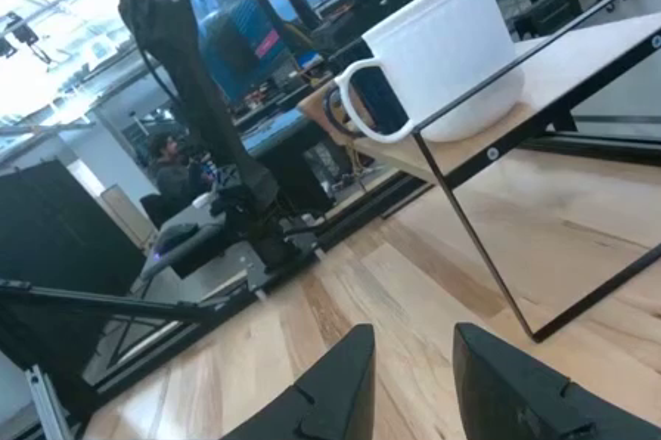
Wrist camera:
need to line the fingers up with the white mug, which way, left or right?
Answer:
Right.
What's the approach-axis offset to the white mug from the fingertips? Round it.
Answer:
22 centimetres.
